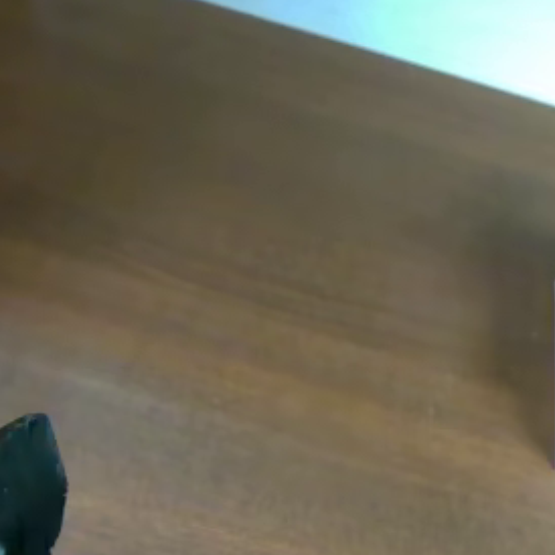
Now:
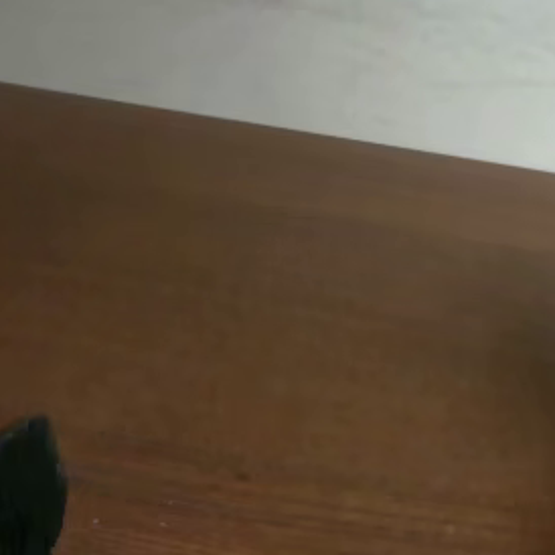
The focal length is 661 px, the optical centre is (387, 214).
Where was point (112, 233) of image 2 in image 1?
[234, 132]
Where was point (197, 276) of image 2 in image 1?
[291, 170]
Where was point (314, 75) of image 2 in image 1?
[374, 8]
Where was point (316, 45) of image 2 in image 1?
out of view
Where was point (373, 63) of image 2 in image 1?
[420, 6]
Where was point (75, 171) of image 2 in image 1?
[201, 75]
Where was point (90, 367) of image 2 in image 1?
[235, 227]
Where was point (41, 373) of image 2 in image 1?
[209, 228]
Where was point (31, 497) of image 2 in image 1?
on the gripper
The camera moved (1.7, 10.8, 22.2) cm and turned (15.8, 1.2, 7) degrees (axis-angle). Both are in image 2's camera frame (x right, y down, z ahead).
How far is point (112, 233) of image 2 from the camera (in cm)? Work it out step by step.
Match in image 1: (234, 132)
Lens distortion: small
Without the rotation = (234, 132) rotated by (-15.8, -1.2, -7) degrees = (220, 336)
Shift in x = 220 − 112 = 108 px
Pixels from centre = 220 − 387 = -167 px
Depth = (focal length × move right − pixels from centre × move ahead) / shift = (661 × 1.7 − (-167) × 22.2) / 108 = (1123.7 − (-3707.4)) / 108 = 4831.1 / 108 = 44.7 cm
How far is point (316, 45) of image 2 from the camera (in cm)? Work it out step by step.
Match in image 1: out of view, so can't triangulate
Depth ≈ 59.4 cm
